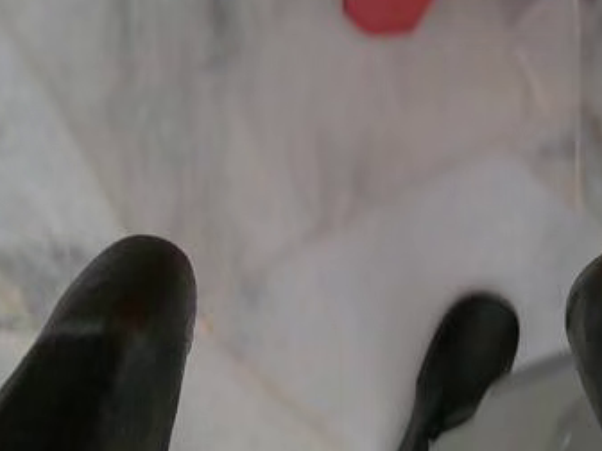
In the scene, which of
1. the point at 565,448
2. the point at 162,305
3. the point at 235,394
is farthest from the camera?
the point at 235,394

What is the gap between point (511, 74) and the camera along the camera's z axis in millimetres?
632

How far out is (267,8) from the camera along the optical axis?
0.64 m

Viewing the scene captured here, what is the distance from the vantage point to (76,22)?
64.2 centimetres

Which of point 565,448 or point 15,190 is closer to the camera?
point 565,448

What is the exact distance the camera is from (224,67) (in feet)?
2.08

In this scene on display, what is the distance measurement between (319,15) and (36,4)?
0.803 feet

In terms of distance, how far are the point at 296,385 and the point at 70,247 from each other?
0.747ft

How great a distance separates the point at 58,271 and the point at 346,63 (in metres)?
0.31

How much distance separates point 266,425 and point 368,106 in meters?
0.29

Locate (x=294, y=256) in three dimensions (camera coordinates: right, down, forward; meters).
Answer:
(-0.005, 0.027, 0.627)

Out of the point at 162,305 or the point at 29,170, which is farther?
the point at 29,170

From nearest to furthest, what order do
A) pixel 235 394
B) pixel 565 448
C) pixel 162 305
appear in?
pixel 162 305, pixel 565 448, pixel 235 394

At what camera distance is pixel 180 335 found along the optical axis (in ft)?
0.33

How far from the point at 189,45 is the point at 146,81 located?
0.158 feet

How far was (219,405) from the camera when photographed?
0.62 m

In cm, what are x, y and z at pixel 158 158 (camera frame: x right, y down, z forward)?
(-12.2, -5.7, 63.3)

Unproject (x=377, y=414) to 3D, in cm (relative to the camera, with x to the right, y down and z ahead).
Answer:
(6.6, 16.3, 61.8)

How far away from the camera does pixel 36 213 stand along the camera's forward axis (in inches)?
25.01

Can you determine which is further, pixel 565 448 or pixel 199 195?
pixel 199 195

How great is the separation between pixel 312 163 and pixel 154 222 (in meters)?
0.14

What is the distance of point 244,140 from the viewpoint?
0.63 metres

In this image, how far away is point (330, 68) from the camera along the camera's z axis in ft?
2.07
